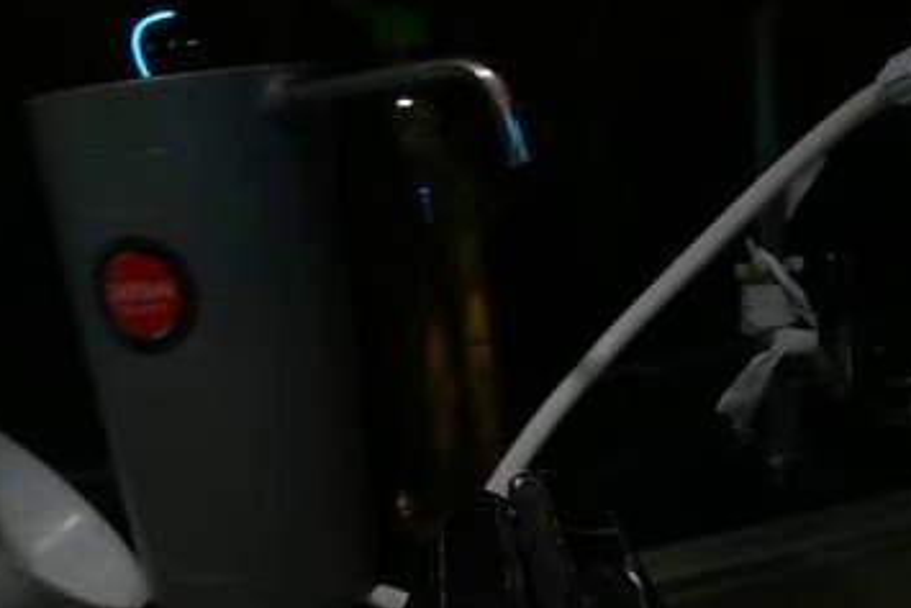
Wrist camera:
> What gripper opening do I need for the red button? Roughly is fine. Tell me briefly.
Around 3 cm, I'd say.
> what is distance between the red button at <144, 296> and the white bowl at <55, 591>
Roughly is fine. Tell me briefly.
Somewhere around 12 cm.
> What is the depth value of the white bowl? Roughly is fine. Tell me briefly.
Roughly 41 cm from the viewpoint.
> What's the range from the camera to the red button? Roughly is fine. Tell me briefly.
Close to 40 cm.
